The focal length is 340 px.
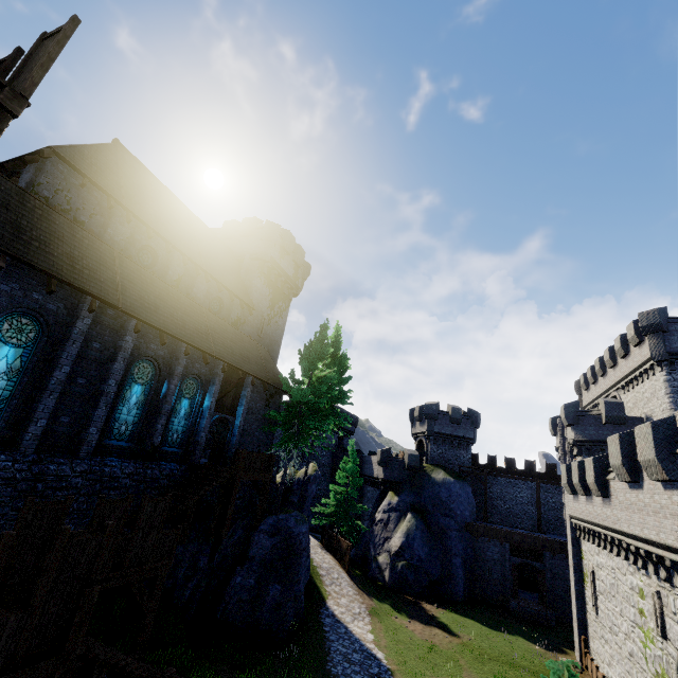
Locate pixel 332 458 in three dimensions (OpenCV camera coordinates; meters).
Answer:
(-1.06, 18.31, 52.09)

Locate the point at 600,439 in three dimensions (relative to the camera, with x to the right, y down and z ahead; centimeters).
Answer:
(2194, 841, 2848)

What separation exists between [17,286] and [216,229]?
22550mm

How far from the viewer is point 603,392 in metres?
35.2

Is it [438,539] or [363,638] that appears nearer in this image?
[363,638]

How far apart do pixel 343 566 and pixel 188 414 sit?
66.6ft

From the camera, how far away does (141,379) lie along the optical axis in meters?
15.8

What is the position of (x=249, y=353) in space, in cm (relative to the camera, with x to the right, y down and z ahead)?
(-634, 101, 2402)

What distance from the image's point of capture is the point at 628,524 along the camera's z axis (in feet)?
46.1

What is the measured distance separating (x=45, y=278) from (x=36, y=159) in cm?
692

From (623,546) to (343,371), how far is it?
20.5 metres

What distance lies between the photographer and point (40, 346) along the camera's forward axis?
39.7 feet

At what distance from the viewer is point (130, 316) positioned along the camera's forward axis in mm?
14688

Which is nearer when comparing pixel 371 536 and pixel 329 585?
pixel 329 585

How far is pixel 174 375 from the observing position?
666 inches

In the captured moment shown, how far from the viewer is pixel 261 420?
80.3 ft

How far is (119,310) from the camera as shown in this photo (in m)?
14.2

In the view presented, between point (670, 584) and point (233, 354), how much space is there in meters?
22.2

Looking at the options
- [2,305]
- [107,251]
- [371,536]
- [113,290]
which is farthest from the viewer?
[371,536]

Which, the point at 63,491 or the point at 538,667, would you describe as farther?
the point at 538,667

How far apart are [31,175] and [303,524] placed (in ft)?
71.8

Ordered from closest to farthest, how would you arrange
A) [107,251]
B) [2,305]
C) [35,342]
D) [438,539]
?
1. [2,305]
2. [35,342]
3. [107,251]
4. [438,539]

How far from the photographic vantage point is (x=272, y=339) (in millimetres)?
31109
